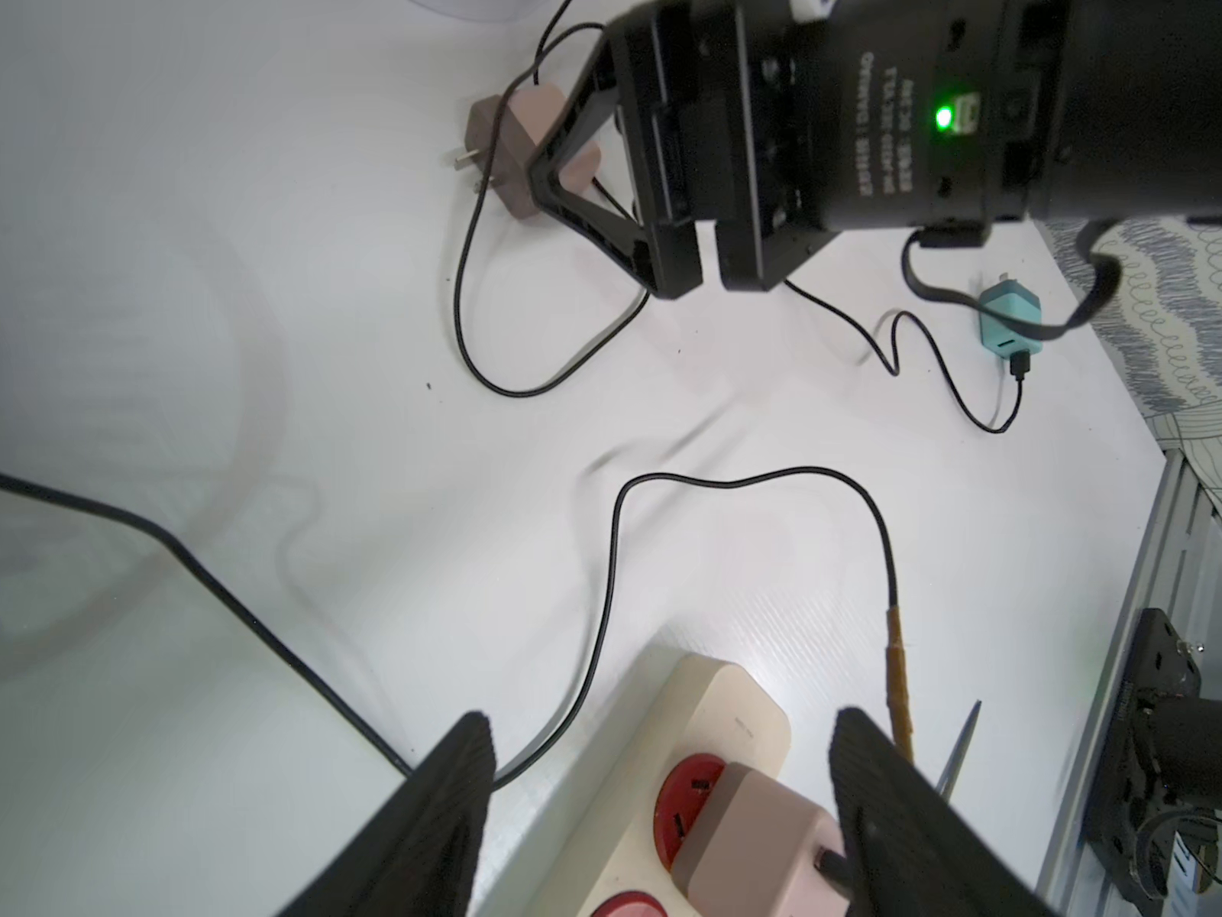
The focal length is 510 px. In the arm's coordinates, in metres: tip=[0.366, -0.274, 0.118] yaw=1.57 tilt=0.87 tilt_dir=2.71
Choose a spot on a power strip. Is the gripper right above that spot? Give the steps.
Power strip: pixel (716, 714)
Where the gripper would land: (533, 678)
Gap right in the image ≈ 0.061 m
Gap up in the image ≈ -0.013 m
Image right, in the arm's axes = (cos(yaw), sin(yaw)) = (cos(1.57), sin(1.57)) = (0.001, 1.000)
Image up, in the arm's axes = (-sin(yaw), cos(yaw)) = (-1.000, 0.001)
Move = gap right × image right + gap up × image up = 0.061 × (0.001, 1.000) + (-0.013) × (-1.000, 0.001) = (0.013, 0.061) m
Target = tip + move = (0.366, -0.274) + (0.013, 0.061) = (0.379, -0.213) m
Length of the move = √(0.013² + 0.061²) = 0.062 m
Lined up (within 0.02 m)? 0.062 ≥ 0.02, so no
